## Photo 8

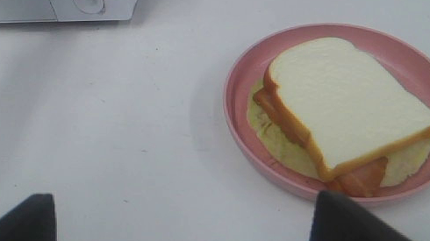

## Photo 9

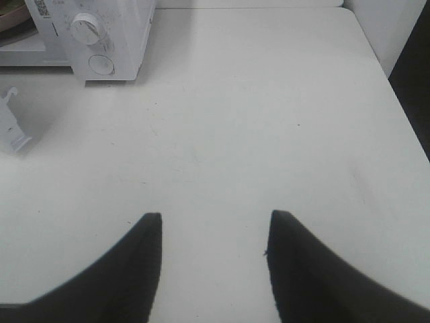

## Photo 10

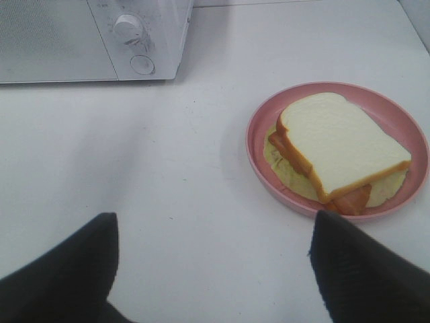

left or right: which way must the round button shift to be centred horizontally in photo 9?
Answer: Right
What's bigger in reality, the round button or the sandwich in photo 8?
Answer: The sandwich
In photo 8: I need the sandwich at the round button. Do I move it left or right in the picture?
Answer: Left
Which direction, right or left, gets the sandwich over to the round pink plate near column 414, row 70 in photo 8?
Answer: Right
